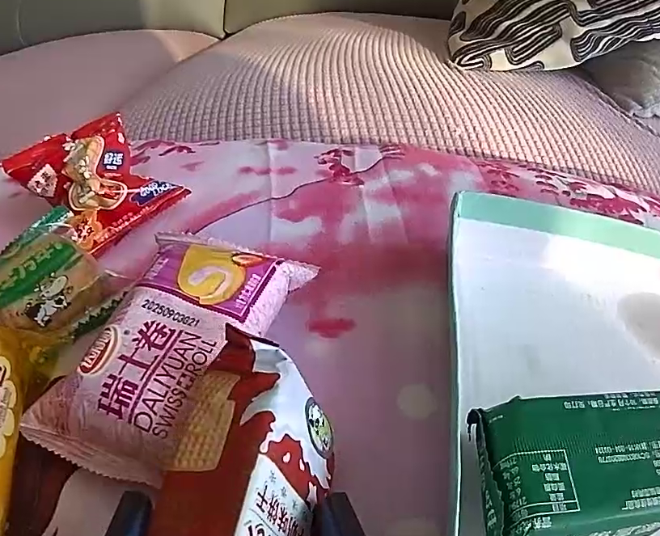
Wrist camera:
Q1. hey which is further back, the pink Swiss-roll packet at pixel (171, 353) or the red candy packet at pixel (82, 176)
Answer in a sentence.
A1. From the camera's viewpoint, the farther of the pink Swiss-roll packet at pixel (171, 353) and the red candy packet at pixel (82, 176) is the red candy packet.

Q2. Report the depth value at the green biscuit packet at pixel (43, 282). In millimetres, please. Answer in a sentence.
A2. The range from the camera to the green biscuit packet at pixel (43, 282) is 182 mm.

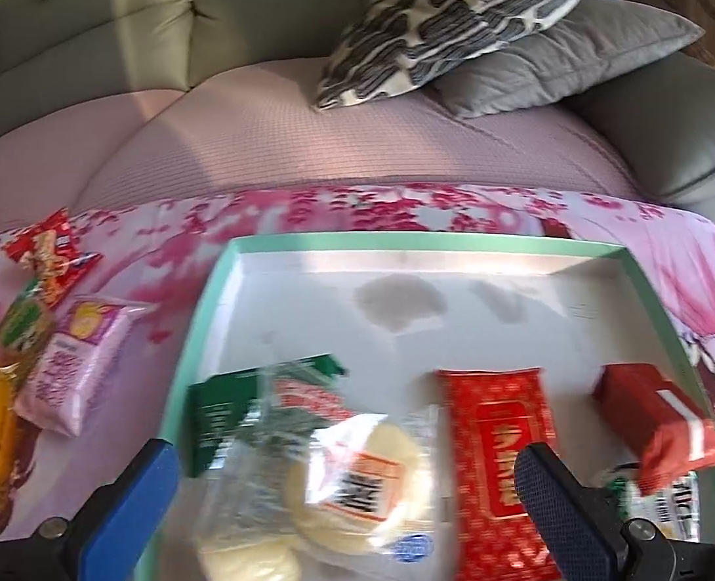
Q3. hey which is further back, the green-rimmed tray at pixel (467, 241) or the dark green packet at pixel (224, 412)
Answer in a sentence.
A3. From the camera's viewpoint, the farther of the green-rimmed tray at pixel (467, 241) and the dark green packet at pixel (224, 412) is the green-rimmed tray.

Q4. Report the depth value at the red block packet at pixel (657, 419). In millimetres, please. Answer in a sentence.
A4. The range from the camera to the red block packet at pixel (657, 419) is 143 mm.

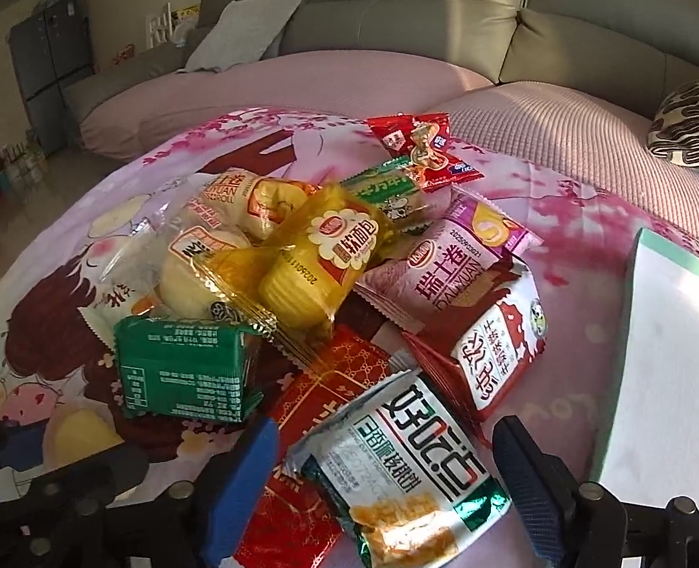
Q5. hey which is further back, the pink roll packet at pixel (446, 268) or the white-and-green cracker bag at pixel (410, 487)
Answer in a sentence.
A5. From the camera's viewpoint, the farther of the pink roll packet at pixel (446, 268) and the white-and-green cracker bag at pixel (410, 487) is the pink roll packet.

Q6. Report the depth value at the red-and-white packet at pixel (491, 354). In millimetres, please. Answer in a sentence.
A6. The range from the camera to the red-and-white packet at pixel (491, 354) is 128 mm.

